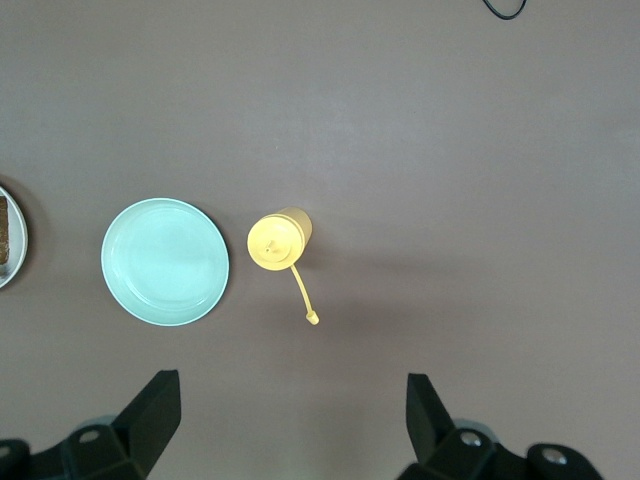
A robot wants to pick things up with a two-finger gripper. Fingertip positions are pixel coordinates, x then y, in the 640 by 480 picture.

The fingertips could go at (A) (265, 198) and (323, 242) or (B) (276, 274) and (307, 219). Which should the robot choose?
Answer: B

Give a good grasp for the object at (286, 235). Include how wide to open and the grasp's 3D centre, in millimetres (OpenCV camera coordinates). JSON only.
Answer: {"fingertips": [[244, 227], [313, 250]], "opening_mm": 85, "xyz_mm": [-50, -3, 451]}

